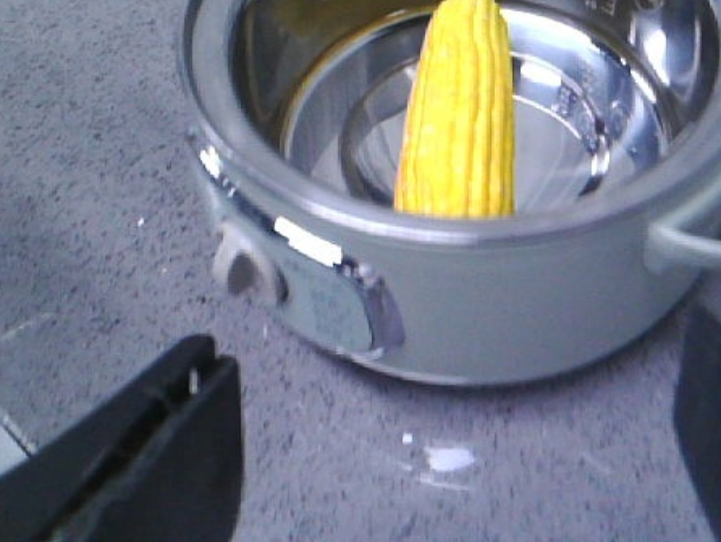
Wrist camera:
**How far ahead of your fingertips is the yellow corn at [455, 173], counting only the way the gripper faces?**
0.203 metres more.

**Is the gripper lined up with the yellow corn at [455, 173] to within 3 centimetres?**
No.

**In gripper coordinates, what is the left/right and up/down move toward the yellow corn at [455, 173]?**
Move the gripper 0.002 metres right and 0.045 metres down.

